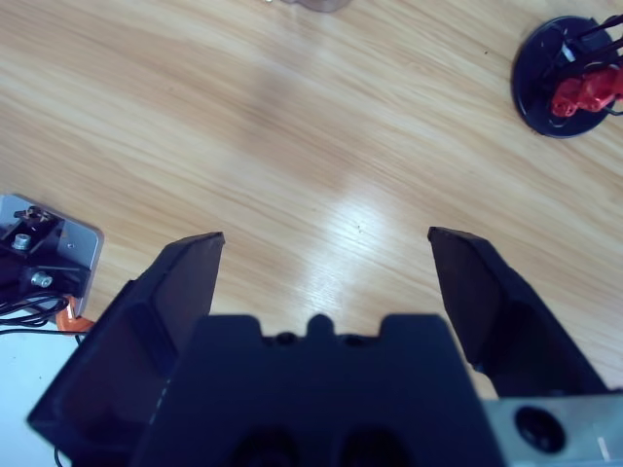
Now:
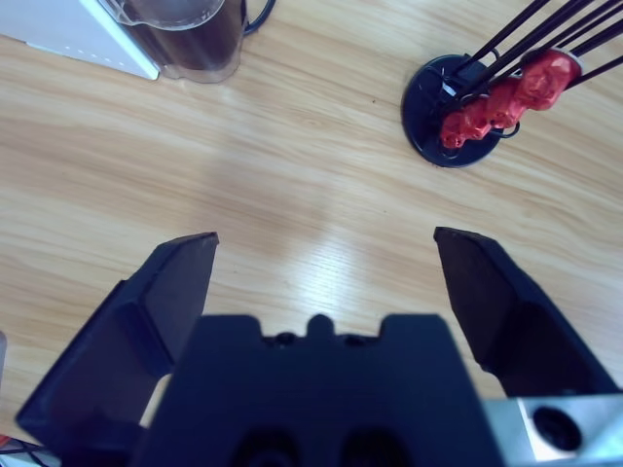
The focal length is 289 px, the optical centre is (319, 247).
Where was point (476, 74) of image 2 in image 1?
[599, 43]
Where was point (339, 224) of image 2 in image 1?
[421, 178]
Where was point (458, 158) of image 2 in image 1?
[563, 127]
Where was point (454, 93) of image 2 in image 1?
[572, 59]
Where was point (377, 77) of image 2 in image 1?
[495, 26]
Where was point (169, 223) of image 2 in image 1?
[262, 152]
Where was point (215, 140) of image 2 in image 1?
[317, 74]
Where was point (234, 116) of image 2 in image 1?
[339, 50]
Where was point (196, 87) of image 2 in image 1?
[307, 13]
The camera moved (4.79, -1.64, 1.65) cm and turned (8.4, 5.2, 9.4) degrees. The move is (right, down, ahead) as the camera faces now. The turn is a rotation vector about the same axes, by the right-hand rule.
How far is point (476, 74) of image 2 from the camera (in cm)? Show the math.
Match in image 1: (599, 43)
Lens distortion: too large to triangulate
Estimated depth ≈ 28.9 cm
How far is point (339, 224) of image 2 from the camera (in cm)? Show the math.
Match in image 1: (421, 178)
Lens distortion: small
With the camera's turn undone = (421, 178) rotated by (-8.4, -5.2, -9.4) degrees = (382, 210)
Shift in x = 382 - 339 = 43 px
Pixels from centre = 382 - 319 = 63 px
Depth = (focal length · move right - pixels from centre · move ahead) / shift = (289 · 4.79 - 63 · 1.65) / 43 = (1384.31 - 103.95) / 43 = 1280.36 / 43 = 29.8 cm
